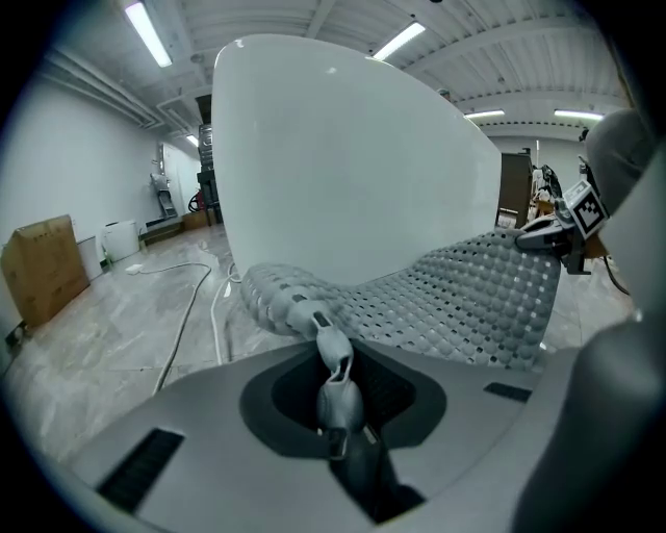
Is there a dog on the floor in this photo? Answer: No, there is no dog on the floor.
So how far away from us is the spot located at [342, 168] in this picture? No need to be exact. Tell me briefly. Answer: Depth: 28 cm.
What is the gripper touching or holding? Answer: A grey, bumpy textured sheet
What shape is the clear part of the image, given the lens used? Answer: Rounded, with dark corners
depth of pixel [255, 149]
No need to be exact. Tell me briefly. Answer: I'd estimate 21 cm.
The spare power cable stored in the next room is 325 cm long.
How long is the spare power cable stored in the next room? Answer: 325 cm
